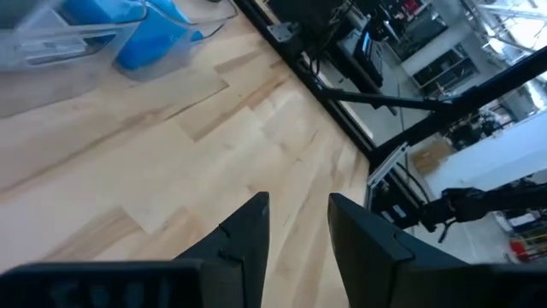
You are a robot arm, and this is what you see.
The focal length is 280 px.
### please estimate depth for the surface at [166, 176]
~30.3 centimeters.

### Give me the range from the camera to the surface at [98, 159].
~26.2 centimeters.

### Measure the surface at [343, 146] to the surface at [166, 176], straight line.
~48.1 centimeters.

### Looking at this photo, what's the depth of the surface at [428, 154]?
~405.3 centimeters.

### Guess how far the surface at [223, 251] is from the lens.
~6.3 centimeters.

